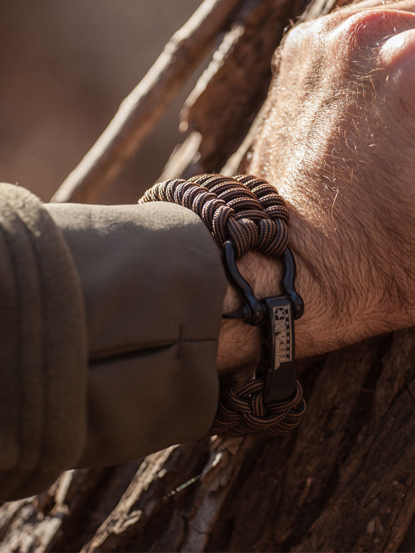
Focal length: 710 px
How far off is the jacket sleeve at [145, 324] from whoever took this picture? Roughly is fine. Approx. 0.20 metres
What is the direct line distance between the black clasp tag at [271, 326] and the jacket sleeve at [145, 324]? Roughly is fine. Approx. 0.04 metres
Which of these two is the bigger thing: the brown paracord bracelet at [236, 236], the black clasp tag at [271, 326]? The brown paracord bracelet
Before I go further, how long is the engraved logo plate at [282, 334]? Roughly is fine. Approx. 0.02 metres
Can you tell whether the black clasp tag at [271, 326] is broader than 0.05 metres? No
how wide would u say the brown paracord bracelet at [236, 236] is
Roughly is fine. Approx. 0.02 metres
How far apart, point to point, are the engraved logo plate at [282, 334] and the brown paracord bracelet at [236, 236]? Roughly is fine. Approx. 0.03 metres
